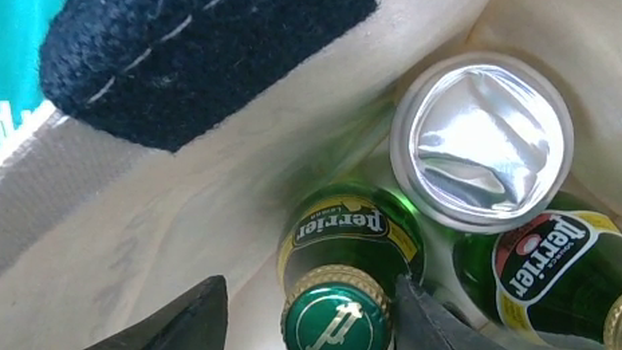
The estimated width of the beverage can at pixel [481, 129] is 5 cm.
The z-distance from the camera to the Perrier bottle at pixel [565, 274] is 17 cm.
